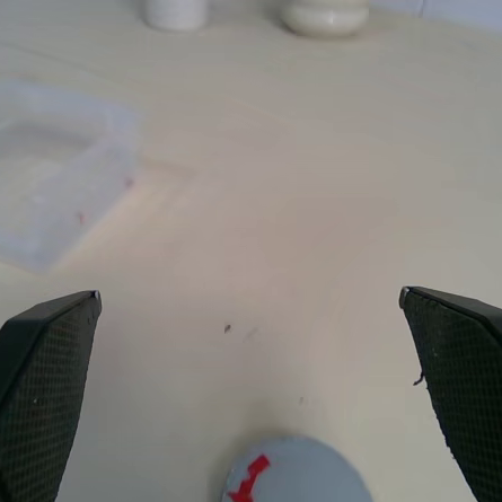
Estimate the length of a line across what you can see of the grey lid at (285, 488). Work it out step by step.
True size ≈ 4.4 cm
Edge pixels: (222, 488), (367, 488)
Size in pixels = 367 − 222 = 145 px
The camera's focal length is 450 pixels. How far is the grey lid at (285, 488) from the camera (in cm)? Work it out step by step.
Depth = focal length × true size ÷ size in pixels = 450 × 4.4 ÷ 145 = 13.7 cm
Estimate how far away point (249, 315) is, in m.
0.199
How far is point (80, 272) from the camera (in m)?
0.217
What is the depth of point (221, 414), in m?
0.160
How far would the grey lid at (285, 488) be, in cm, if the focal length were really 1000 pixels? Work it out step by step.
Depth = focal length × true size ÷ size in pixels = 1000 × 4.4 ÷ 145 = 30.3 cm
